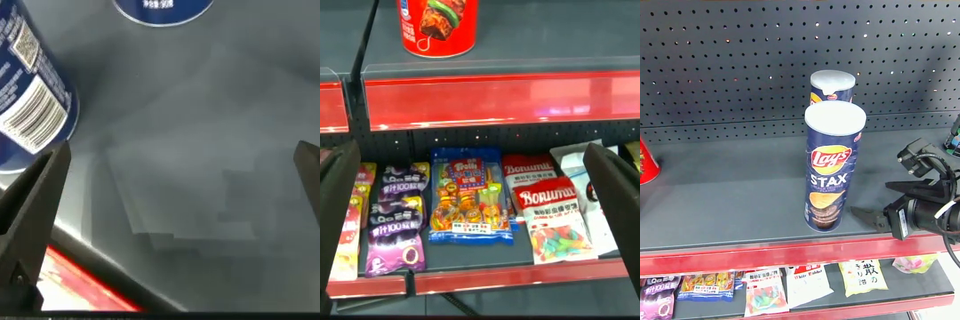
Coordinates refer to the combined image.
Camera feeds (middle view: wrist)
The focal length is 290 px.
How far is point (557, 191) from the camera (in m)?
0.599
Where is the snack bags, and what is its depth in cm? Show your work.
Location: (470, 209)
Edge pixels: (432, 195), (505, 195)
Apparent size = 505 − 432 = 73 px
True size ≈ 15.2 cm
Depth = focal length × true size ÷ apparent size = 290 × 15.2 ÷ 73 = 60.4 cm
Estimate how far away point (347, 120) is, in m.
0.280
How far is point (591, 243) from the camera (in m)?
0.563
